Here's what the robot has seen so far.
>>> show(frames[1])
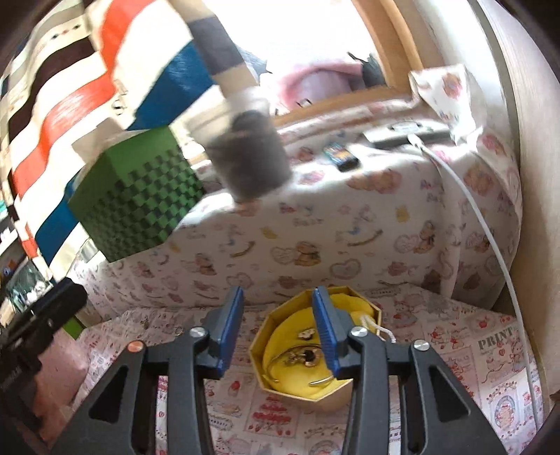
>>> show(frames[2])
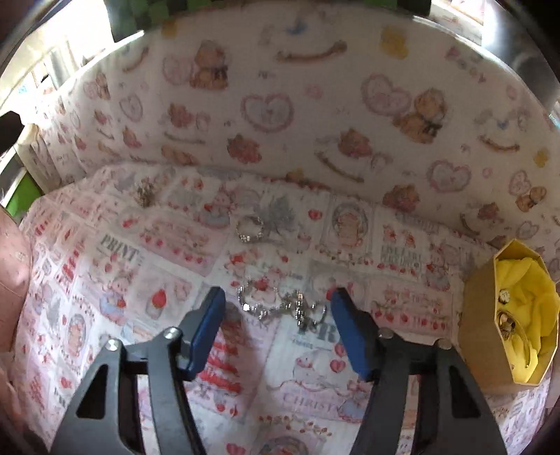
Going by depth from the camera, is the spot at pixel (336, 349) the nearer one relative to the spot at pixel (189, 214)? Yes.
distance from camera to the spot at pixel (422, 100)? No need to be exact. About 8cm.
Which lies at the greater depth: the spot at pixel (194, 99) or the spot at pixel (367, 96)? The spot at pixel (194, 99).
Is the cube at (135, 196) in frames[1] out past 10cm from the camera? Yes.
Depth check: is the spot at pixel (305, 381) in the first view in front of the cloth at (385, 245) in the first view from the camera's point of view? Yes.
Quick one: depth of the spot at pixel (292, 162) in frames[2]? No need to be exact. About 15cm.
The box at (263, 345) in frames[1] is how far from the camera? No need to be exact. About 20cm.
